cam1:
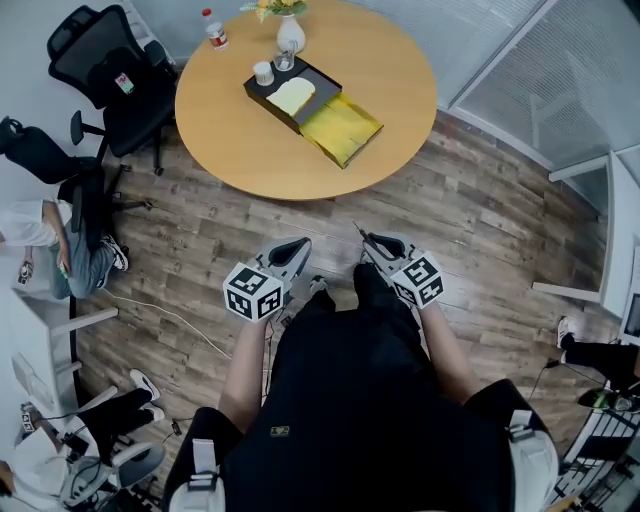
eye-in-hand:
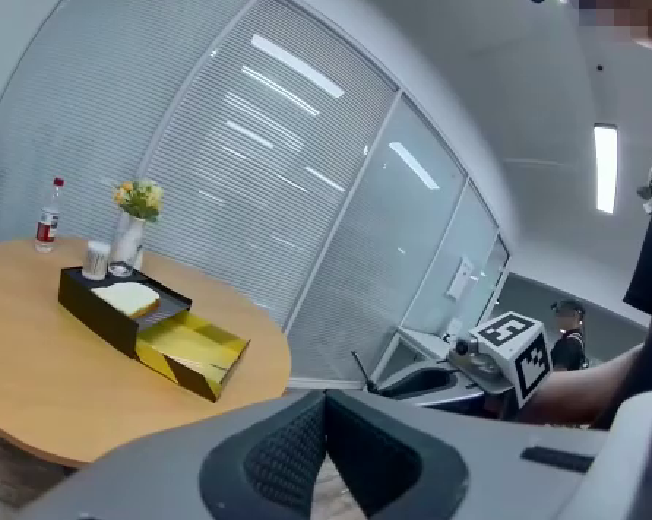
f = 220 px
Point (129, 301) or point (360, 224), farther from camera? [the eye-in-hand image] point (360, 224)
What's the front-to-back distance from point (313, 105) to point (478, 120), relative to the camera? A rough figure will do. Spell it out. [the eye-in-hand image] seventy-eight centimetres
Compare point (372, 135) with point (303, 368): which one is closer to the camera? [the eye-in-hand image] point (372, 135)
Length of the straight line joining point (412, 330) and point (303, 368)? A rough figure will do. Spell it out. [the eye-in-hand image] one hundred sixteen centimetres
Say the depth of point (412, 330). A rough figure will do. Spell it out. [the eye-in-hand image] two hundred six centimetres
